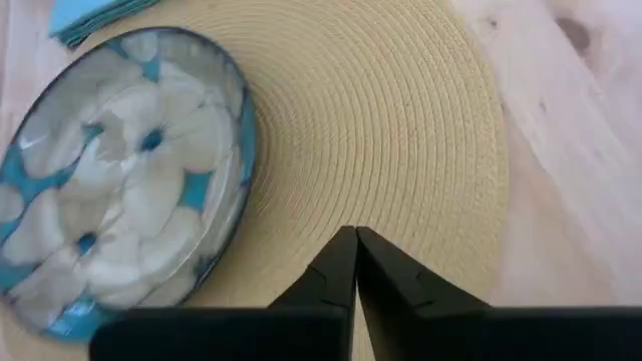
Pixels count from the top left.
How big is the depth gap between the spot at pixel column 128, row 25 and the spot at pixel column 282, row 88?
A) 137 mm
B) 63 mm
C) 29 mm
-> B)
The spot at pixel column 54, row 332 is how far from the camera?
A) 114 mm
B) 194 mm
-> B)
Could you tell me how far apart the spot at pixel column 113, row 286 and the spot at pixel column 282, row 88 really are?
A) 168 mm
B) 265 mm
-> A)
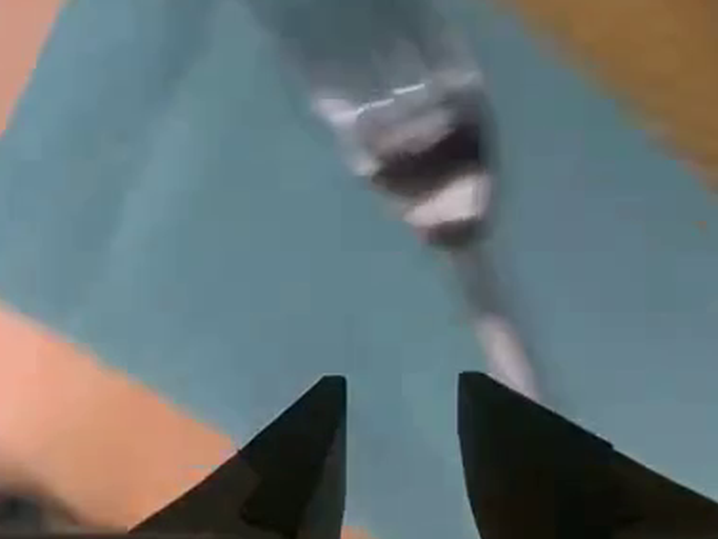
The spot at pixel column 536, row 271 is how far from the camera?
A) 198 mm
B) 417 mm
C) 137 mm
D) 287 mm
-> C)
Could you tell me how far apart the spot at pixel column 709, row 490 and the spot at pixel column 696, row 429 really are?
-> 19 mm
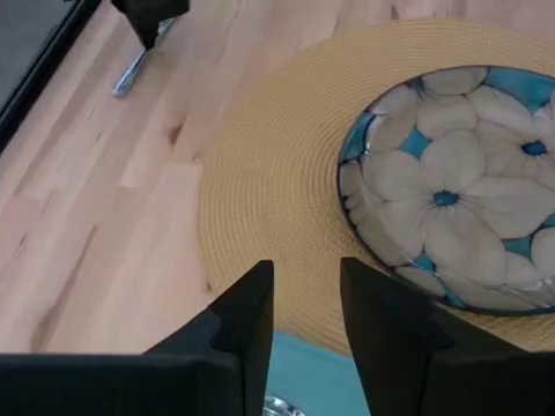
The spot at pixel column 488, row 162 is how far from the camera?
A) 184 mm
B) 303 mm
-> B)
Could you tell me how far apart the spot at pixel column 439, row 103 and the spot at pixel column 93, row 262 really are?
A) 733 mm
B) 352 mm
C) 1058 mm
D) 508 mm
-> B)
